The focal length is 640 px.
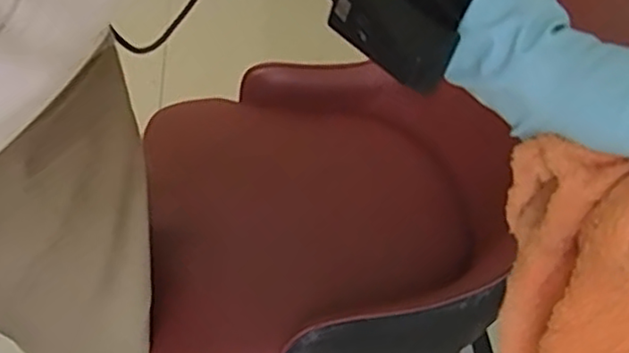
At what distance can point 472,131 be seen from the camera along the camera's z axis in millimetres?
879

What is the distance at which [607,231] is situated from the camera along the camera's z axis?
286mm

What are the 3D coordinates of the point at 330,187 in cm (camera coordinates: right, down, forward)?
(2.4, 1.7, 98.4)

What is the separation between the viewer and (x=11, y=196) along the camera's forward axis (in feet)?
1.49

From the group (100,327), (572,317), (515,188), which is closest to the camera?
(572,317)

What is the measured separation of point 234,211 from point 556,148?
71.3 centimetres

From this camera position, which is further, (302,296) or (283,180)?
(283,180)

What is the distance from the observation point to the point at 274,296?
2.936ft

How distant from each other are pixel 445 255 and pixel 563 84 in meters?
0.62

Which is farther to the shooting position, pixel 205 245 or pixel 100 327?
pixel 205 245

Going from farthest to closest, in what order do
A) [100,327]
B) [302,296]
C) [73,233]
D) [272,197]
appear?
1. [272,197]
2. [302,296]
3. [100,327]
4. [73,233]

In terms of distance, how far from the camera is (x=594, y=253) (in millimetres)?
289

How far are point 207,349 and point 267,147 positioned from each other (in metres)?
0.36

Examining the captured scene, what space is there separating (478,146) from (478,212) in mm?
91

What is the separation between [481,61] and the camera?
32.1 centimetres

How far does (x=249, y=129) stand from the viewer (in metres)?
1.02

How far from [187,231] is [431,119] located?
15.22 inches

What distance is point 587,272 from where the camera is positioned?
294 millimetres

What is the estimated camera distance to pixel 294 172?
1.00 metres

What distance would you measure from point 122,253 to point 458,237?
1.539ft

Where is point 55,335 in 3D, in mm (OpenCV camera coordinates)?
(-260, 160, 650)

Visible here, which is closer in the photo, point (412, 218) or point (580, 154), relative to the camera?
point (580, 154)

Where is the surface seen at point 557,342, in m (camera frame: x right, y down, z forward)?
(0.119, 0.082, 0.310)
